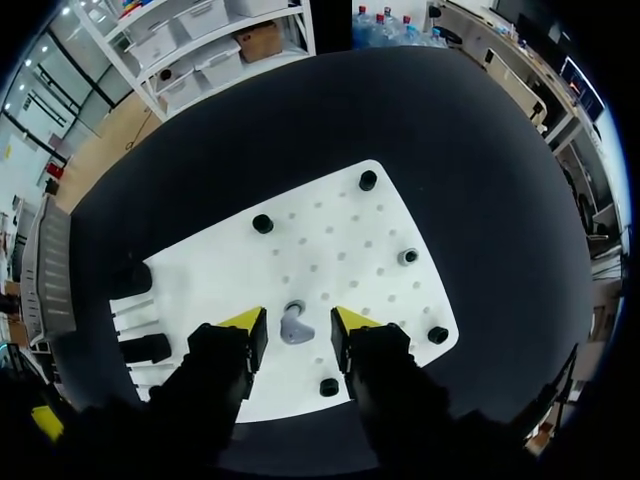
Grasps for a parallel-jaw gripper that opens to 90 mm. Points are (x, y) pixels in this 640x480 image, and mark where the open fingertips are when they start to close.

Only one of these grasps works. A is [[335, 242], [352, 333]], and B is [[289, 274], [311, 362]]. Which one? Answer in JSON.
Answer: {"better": "B", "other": "misses"}

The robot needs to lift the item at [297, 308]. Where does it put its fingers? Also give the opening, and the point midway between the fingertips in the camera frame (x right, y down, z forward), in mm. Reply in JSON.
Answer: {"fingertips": [[270, 322], [331, 311]], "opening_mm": 38, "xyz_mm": [-4, 52, 122]}

